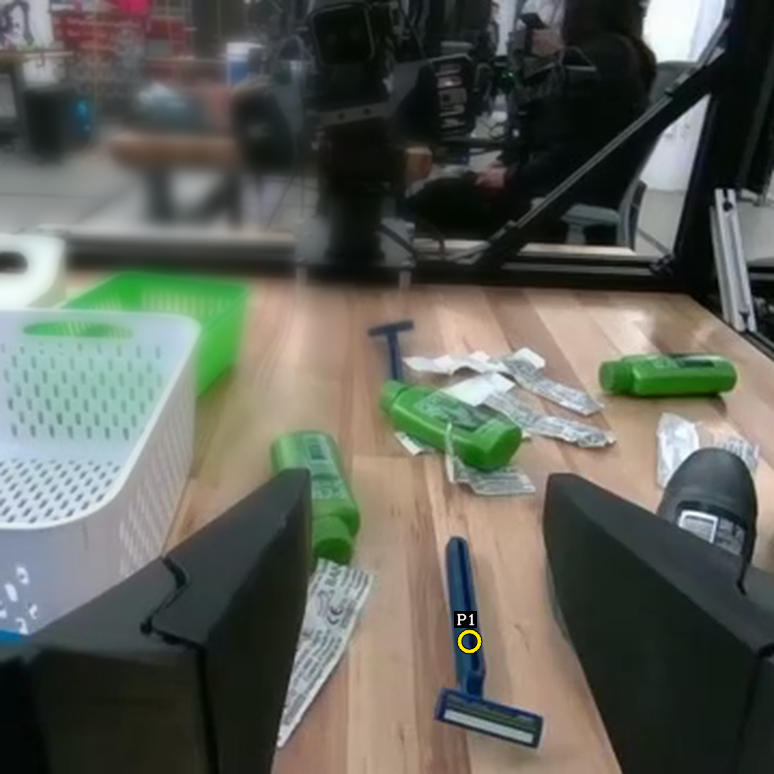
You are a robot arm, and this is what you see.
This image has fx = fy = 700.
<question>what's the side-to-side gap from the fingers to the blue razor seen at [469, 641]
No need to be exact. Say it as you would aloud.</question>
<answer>right by three centimetres</answer>
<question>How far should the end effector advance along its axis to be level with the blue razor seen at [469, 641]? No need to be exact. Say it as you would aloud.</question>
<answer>twelve centimetres</answer>
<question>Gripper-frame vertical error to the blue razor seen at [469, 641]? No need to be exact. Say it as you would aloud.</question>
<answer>down by thirteen centimetres</answer>
